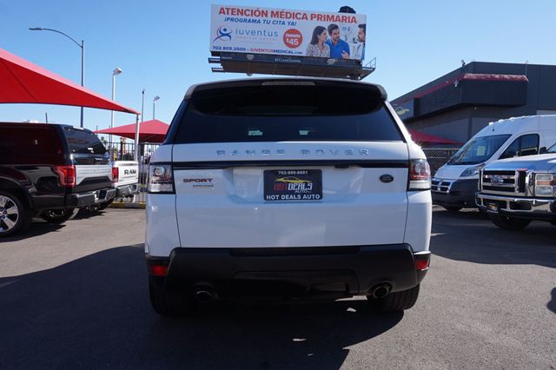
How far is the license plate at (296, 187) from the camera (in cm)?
198.0
